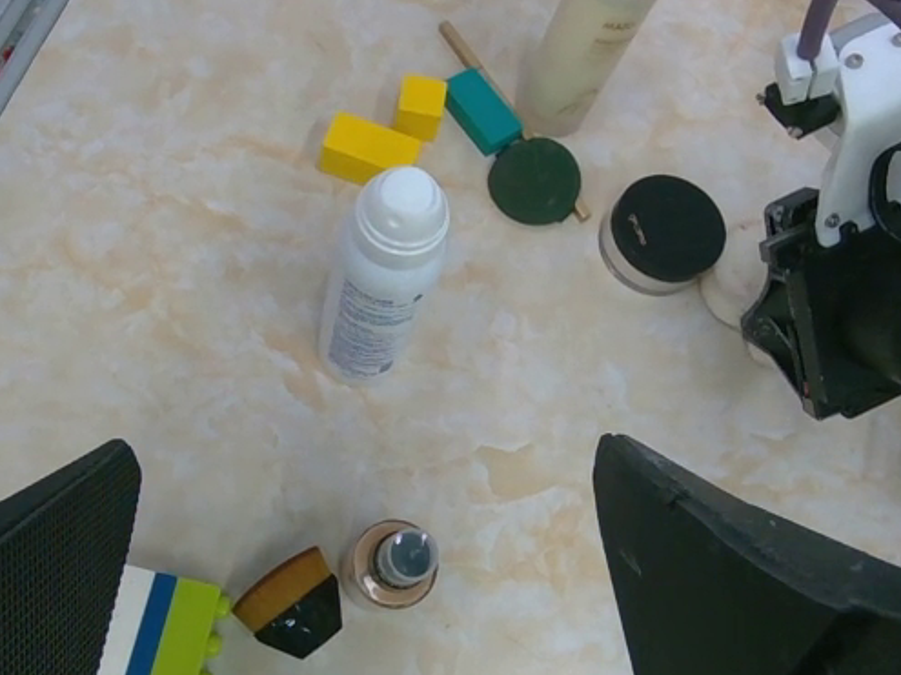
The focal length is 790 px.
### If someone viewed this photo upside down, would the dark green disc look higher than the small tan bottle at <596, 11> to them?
Yes

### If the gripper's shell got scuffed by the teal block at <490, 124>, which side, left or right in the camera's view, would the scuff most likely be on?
Right

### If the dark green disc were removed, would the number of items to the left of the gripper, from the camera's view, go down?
No

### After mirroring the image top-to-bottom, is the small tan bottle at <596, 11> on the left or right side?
Right

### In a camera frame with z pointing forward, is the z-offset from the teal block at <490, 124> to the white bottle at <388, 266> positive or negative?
Negative

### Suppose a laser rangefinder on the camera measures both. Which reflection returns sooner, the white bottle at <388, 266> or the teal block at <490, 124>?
The white bottle

